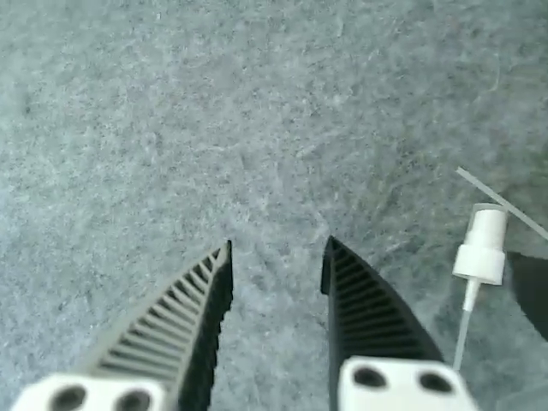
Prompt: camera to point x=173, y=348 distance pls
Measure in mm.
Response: 87 millimetres

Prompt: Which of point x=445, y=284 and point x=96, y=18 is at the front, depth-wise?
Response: point x=445, y=284

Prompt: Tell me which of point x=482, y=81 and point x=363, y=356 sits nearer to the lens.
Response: point x=363, y=356

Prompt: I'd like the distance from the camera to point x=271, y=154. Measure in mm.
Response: 227 millimetres

